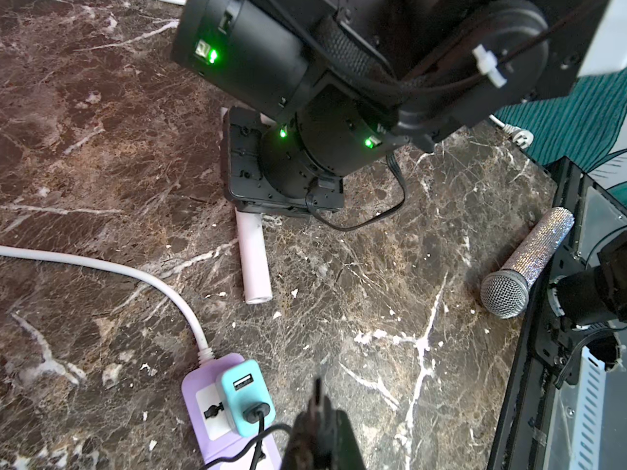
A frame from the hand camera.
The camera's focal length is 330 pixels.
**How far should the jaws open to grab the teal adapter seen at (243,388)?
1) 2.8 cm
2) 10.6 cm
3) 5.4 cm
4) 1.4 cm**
1)

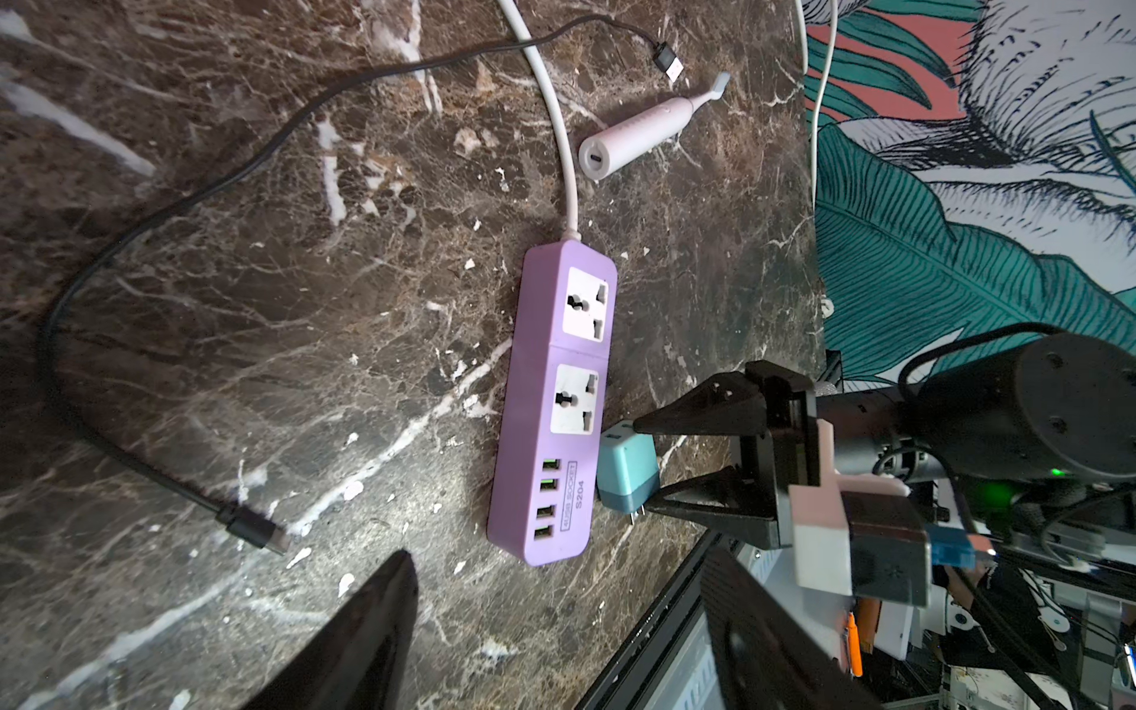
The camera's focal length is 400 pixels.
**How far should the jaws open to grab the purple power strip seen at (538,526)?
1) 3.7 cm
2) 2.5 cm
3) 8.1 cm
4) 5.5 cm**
4)

